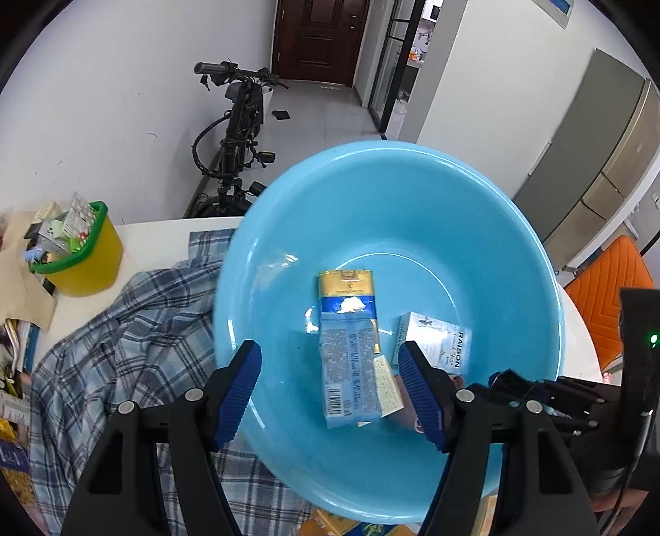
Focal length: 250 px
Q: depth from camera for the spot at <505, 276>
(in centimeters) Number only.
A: 22.8
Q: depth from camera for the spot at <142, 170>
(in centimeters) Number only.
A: 71.3
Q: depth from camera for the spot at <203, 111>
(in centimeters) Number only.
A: 112.9
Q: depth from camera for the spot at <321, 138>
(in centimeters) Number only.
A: 190.4
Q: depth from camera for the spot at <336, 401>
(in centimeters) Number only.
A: 16.2
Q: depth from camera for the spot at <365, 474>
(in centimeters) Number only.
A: 13.3
